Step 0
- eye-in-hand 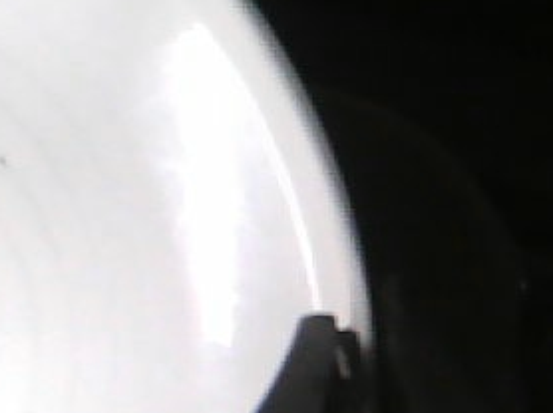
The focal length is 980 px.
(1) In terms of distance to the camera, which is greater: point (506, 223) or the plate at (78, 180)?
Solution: point (506, 223)
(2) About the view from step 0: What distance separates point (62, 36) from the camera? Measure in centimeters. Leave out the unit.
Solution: 13.2
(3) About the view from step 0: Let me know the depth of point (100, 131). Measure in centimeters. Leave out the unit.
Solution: 13.3
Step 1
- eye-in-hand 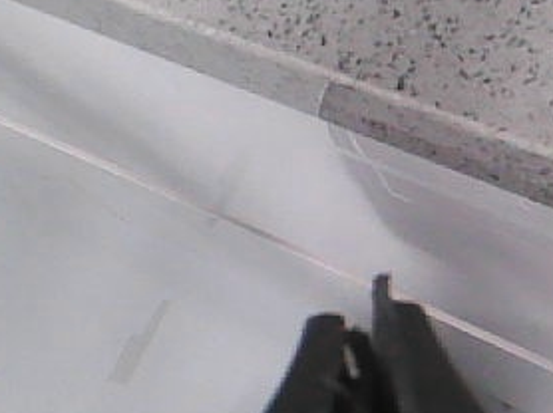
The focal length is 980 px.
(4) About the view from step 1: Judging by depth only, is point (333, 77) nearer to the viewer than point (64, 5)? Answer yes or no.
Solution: Yes.
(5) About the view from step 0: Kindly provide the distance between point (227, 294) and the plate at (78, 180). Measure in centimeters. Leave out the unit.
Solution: 2.7
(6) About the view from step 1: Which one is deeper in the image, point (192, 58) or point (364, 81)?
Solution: point (192, 58)
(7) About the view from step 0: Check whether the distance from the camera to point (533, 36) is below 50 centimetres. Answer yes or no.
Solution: Yes.
